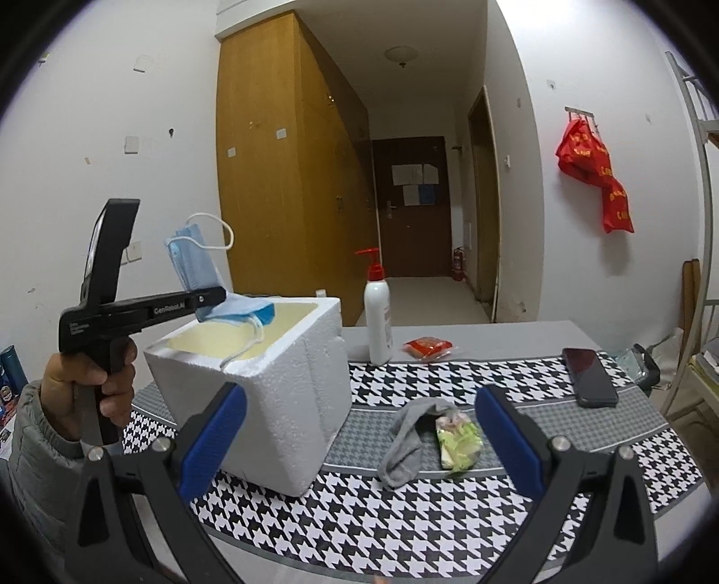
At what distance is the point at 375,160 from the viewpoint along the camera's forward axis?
3580mm

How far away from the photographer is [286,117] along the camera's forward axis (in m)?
1.274

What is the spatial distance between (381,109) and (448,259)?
8.066 feet

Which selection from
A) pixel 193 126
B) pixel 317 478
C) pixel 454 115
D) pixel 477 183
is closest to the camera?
pixel 317 478

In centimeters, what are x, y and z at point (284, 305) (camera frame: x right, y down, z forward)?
(-9.7, 0.0, 34.4)

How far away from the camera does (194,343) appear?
0.290 meters

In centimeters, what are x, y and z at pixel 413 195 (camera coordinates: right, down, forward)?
(75.4, -156.4, 365.0)

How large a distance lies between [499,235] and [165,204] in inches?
89.16

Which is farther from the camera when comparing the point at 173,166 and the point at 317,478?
the point at 173,166

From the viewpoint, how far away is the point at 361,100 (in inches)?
117.39

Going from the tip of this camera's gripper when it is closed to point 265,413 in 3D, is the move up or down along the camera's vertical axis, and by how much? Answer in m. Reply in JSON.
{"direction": "down", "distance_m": 0.046}

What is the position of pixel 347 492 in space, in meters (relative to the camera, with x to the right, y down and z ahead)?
(-0.013, 0.196, 0.242)

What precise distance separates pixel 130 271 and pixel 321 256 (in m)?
1.167

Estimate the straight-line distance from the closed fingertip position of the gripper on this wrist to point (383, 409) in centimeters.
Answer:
26.6

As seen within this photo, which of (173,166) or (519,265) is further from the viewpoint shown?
(519,265)

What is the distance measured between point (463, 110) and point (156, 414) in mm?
3548

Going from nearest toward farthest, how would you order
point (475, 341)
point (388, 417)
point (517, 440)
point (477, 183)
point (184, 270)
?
1. point (517, 440)
2. point (184, 270)
3. point (388, 417)
4. point (475, 341)
5. point (477, 183)

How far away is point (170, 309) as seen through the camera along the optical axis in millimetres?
173

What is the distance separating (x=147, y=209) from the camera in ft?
3.228

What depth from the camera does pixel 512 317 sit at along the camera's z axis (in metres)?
1.715

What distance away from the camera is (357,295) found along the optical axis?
2666 mm

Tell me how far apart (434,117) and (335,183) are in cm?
241.8

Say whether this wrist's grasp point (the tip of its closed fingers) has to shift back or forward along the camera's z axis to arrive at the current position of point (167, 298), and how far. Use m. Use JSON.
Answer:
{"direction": "forward", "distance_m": 0.041}

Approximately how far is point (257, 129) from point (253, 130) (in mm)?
33

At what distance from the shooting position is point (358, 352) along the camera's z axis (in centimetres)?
53.5

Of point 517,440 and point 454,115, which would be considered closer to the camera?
point 517,440

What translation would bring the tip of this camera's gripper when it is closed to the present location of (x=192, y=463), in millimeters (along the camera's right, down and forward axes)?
(-52, 11, -67)
